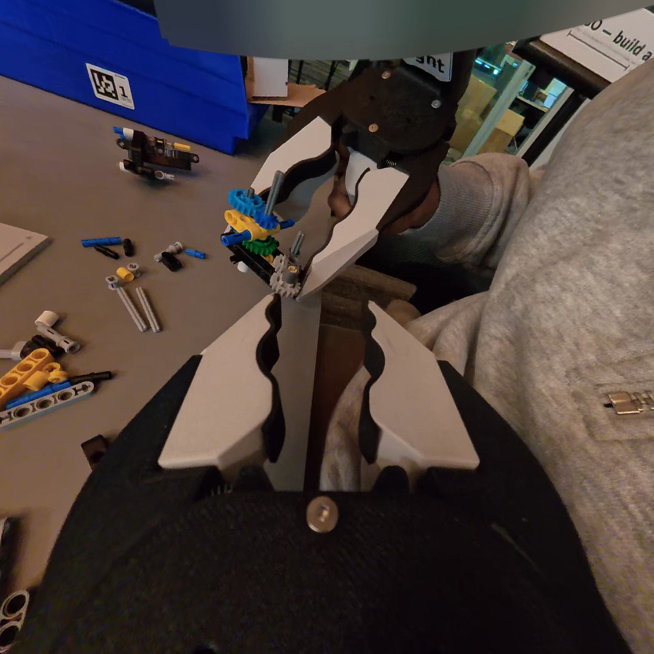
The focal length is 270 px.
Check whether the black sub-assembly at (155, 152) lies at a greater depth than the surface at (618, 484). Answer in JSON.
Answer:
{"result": true}
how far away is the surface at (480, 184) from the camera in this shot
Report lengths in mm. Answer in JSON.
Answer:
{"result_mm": 257}
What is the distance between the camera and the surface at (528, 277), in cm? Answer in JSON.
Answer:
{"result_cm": 13.9}
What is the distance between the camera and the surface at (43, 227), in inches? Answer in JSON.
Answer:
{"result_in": 8.0}
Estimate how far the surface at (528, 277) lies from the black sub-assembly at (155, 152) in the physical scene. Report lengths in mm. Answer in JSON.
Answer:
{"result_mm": 340}
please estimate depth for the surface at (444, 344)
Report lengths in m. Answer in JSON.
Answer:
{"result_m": 0.164}
